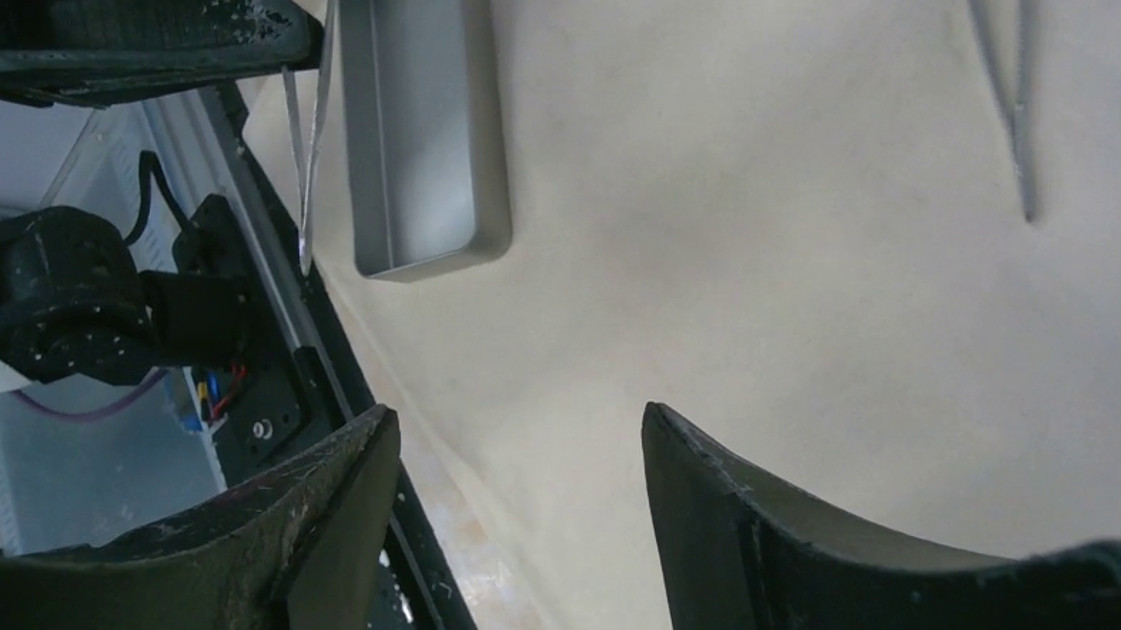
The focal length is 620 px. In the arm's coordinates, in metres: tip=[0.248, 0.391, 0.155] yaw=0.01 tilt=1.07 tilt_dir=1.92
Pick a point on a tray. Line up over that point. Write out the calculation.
Tray: at (417, 34)
Where the gripper would land: (688, 408)
Offset right in the picture ≈ -0.152 m
Offset up in the picture ≈ 0.214 m
Picture right, in the arm's axes = (cos(yaw), sin(yaw)) = (cos(0.01), sin(0.01)) = (1.000, 0.010)
Picture up, in the arm's axes = (-sin(yaw), cos(yaw)) = (-0.010, 1.000)
Move = offset right × picture right + offset up × picture up = -0.152 × (1.000, 0.010) + 0.214 × (-0.010, 1.000) = (-0.154, 0.212) m
New position = tip + move = (0.248, 0.391) + (-0.154, 0.212) = (0.094, 0.603) m
Length of the move = √((-0.154)² + 0.212²) = 0.262 m
Lined up before the move (within 0.02 m)? 0.262 ≥ 0.02, so no
